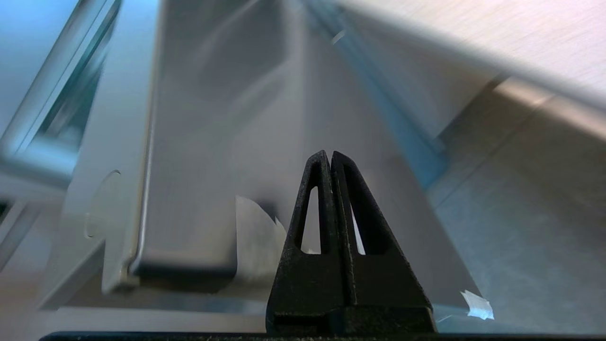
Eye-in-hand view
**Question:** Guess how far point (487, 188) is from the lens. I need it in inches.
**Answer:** 44 inches

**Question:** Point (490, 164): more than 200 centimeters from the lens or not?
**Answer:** Nope

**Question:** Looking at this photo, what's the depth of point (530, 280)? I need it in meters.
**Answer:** 0.94 meters

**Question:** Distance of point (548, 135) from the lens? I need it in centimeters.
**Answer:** 106 centimeters

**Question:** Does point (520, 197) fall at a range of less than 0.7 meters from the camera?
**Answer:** Nope

